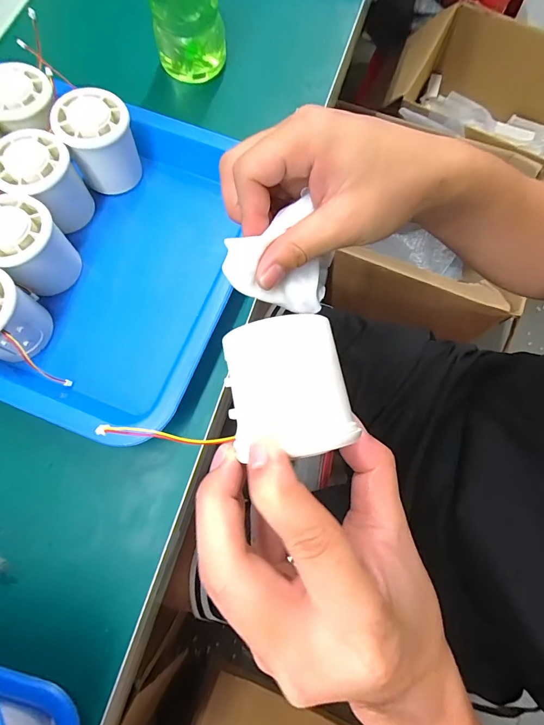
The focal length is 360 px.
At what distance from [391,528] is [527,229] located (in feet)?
0.70

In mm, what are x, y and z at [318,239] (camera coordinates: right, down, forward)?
(25, -67, 198)

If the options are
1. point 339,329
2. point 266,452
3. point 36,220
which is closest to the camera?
point 266,452

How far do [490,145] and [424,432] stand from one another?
2.245 feet

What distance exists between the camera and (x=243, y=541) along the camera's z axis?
133 mm

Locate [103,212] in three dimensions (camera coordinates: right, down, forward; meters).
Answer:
(-0.153, -0.137, 0.331)

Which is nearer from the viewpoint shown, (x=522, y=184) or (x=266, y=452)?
(x=266, y=452)

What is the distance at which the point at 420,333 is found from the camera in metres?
0.50

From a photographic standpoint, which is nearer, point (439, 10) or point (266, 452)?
point (266, 452)

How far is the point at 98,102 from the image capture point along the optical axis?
0.924 ft

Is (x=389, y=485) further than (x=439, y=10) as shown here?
No

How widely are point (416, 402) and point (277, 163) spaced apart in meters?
0.31

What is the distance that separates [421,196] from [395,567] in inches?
7.23

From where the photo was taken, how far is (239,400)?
0.16 meters

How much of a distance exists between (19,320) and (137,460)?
5.00 inches

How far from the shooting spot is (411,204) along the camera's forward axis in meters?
0.20

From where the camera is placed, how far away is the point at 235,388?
16.2 cm

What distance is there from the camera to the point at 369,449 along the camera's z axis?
173 millimetres

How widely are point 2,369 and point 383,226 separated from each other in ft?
0.89

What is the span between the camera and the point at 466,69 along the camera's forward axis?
94.2 cm

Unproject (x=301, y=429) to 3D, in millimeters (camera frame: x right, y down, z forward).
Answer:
(12, 27, 145)

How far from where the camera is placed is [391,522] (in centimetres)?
16.4

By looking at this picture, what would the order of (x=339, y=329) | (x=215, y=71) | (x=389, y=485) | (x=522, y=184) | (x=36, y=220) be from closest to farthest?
1. (x=389, y=485)
2. (x=522, y=184)
3. (x=36, y=220)
4. (x=215, y=71)
5. (x=339, y=329)
